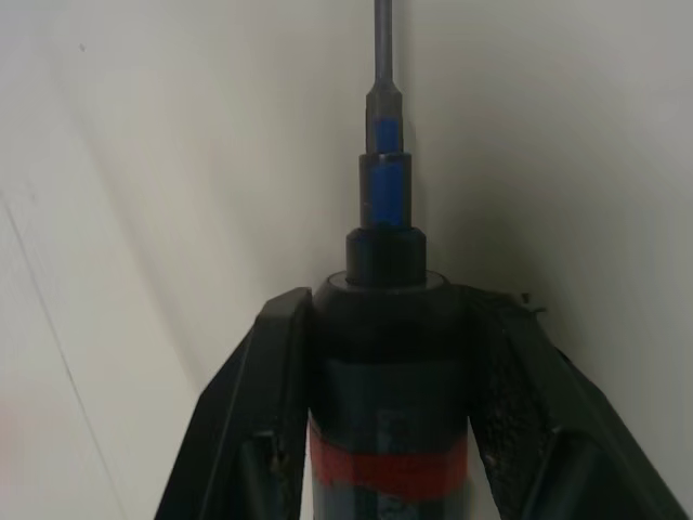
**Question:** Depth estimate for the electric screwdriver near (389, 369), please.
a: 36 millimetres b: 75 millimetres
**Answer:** b

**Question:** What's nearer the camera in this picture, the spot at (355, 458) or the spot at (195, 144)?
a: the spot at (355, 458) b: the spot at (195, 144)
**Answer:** a

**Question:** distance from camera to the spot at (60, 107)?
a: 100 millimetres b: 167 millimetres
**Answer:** b

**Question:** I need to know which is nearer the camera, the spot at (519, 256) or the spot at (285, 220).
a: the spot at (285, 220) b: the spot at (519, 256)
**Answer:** b

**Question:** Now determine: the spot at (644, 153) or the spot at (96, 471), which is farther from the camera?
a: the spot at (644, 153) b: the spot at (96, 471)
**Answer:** b

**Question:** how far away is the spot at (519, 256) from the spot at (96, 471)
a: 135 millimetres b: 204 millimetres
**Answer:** b

